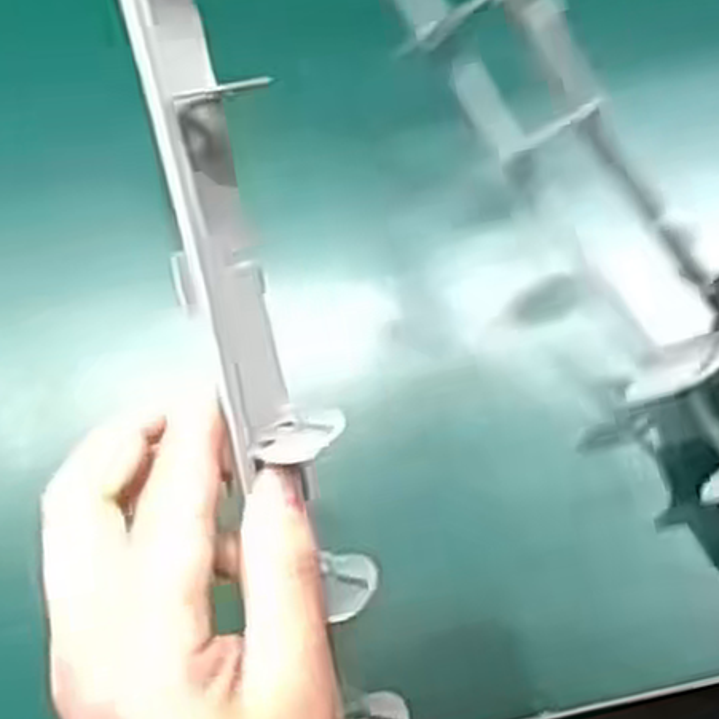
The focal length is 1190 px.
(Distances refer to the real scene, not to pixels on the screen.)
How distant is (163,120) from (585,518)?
10.70 inches

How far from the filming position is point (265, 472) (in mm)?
313

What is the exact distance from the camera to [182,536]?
11.91 inches

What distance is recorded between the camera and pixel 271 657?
304mm

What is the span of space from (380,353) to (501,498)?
0.256 feet

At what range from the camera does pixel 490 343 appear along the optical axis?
0.50 meters

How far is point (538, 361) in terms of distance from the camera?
1.627 feet

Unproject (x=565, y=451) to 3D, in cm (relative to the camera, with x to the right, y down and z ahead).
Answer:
(8.5, 3.8, 49.2)

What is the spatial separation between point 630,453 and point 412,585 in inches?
4.02

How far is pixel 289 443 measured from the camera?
0.32 metres

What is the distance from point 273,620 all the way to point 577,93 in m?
0.19

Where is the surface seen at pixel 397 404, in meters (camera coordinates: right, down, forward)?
(0.017, 0.018, 0.503)

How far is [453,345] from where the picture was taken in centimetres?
50.3

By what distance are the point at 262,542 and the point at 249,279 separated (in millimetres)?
71

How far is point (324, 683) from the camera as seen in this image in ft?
1.01

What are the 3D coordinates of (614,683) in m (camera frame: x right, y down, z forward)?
(0.100, 0.126, 0.475)

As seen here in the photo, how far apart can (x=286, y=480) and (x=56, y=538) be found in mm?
56

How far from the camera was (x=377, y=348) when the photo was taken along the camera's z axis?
0.51m
